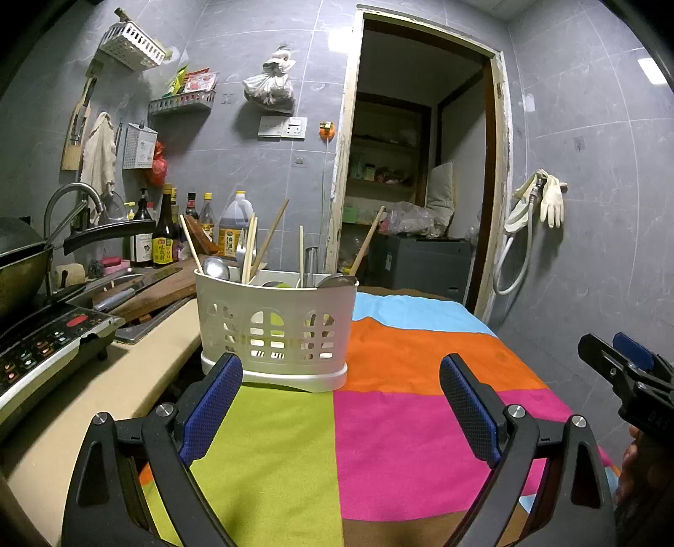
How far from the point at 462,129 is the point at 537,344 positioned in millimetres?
1498

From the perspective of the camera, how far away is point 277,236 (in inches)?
35.31

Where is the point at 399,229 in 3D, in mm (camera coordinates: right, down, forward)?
(354, -316, 1444)

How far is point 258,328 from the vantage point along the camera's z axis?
25.7 cm

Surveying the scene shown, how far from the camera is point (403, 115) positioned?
1948 millimetres

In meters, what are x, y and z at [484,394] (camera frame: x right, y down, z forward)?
(0.052, 0.039, 0.076)

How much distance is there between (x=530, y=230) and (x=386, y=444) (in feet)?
3.25

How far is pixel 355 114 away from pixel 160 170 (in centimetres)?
181.8

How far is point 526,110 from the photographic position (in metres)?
0.77

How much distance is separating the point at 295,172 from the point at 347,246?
135.7cm

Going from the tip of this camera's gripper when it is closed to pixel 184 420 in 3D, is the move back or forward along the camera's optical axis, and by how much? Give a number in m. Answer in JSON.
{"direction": "back", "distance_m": 0.068}

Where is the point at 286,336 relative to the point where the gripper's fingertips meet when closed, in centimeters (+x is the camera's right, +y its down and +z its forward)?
(-5.4, 2.0, 13.2)

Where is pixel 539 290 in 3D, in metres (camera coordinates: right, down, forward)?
(0.817, 0.028, 0.820)

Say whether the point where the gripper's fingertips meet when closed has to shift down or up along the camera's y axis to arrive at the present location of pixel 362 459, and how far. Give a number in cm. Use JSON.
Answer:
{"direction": "down", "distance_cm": 11.9}

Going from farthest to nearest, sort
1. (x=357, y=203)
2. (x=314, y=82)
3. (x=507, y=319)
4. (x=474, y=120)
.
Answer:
(x=357, y=203) > (x=474, y=120) > (x=507, y=319) > (x=314, y=82)

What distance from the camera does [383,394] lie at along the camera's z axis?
288 mm

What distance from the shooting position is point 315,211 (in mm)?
890

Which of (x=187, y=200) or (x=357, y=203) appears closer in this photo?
(x=187, y=200)

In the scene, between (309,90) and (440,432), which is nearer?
(440,432)

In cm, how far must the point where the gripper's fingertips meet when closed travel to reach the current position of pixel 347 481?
12.8

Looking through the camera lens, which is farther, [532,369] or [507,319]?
[507,319]

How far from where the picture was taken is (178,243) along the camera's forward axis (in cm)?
71.4

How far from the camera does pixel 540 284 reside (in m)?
0.82

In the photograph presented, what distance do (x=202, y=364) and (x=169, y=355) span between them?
0.06 meters

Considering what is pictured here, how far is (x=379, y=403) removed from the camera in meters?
0.27

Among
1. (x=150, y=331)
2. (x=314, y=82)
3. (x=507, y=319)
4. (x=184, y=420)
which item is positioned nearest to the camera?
(x=184, y=420)

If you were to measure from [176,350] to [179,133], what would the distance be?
2.994 ft
